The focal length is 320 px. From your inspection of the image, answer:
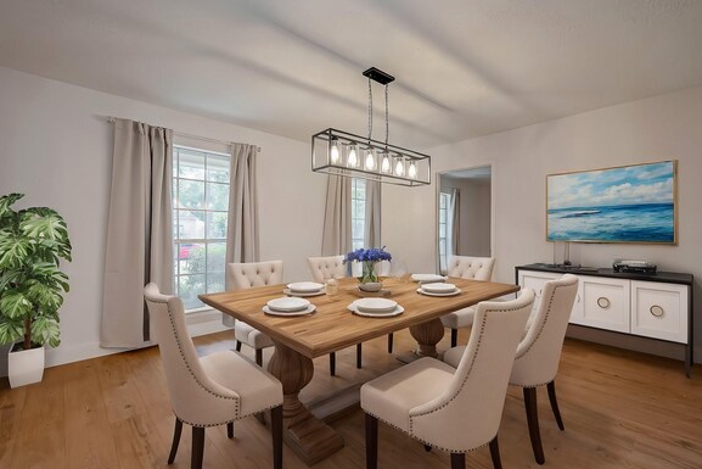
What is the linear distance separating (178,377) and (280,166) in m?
3.39

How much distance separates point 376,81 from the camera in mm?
2643

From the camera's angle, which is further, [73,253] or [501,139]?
[501,139]

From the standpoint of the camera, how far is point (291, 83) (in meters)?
2.79

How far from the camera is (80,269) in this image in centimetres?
303

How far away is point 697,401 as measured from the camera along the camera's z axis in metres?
2.27

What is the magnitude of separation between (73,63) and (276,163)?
87.4 inches

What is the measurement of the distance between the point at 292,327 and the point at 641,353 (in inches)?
142

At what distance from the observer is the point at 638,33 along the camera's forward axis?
2.07 metres

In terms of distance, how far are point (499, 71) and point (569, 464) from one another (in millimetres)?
2671

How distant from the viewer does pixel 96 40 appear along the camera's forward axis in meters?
2.23

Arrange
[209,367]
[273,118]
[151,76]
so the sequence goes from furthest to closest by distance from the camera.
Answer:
[273,118] → [151,76] → [209,367]

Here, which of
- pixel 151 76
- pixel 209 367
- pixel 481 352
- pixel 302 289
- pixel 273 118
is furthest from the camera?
pixel 273 118

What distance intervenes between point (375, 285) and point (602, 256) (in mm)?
2783

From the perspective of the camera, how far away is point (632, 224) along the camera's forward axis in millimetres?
3195

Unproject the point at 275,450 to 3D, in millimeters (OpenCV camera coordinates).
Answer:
(-363, 1037, 1550)

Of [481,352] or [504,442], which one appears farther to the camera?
[504,442]

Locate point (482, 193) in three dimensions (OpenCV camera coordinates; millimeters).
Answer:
(3085, -973, 7471)

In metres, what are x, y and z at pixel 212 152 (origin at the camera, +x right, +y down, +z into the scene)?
(-1.68, -0.99, 3.86)

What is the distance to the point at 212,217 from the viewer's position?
3.96 meters

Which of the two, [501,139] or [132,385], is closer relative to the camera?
[132,385]

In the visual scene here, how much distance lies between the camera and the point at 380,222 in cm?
563

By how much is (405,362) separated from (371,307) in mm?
1469
